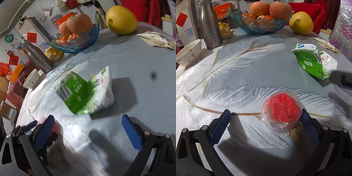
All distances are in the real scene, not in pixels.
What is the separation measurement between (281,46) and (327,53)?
0.643 feet

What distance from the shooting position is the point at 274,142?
0.296 ft

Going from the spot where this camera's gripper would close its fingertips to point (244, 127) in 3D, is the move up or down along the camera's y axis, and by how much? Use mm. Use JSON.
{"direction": "down", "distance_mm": 20}

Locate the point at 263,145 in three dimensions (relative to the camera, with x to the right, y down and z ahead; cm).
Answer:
(-0.1, 7.3, 8.8)

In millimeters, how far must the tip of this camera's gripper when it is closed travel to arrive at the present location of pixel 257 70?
76

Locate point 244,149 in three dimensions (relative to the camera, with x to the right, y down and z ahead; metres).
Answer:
(-0.025, 0.080, 0.083)

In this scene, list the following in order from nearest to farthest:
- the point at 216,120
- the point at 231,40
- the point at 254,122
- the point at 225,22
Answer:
the point at 216,120, the point at 254,122, the point at 231,40, the point at 225,22

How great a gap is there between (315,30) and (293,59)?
0.681m

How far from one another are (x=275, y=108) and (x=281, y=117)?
0.013 metres

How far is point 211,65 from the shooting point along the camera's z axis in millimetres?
178

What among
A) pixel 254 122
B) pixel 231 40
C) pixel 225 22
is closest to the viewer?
pixel 254 122

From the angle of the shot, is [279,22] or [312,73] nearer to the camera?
[312,73]

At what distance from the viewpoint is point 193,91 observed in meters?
0.134

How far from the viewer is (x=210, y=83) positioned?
14.5 centimetres

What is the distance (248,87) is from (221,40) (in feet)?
0.826

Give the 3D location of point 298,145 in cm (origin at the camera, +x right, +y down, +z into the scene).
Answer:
(4.6, 7.7, 8.6)

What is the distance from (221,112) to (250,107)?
0.047 metres

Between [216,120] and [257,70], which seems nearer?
[216,120]

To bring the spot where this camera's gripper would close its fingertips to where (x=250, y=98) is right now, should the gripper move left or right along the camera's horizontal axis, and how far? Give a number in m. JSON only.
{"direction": "left", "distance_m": 0.023}

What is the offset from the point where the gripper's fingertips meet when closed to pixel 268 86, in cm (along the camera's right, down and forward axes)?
(0.6, -3.6, 1.0)

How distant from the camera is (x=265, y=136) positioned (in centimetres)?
9.5

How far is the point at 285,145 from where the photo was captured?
8.7 cm

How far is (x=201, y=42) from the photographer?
0.181 metres

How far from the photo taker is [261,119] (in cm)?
10.9

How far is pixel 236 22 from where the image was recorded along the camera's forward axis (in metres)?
0.237

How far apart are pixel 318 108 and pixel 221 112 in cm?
15.6

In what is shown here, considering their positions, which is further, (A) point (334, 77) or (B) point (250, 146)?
(A) point (334, 77)
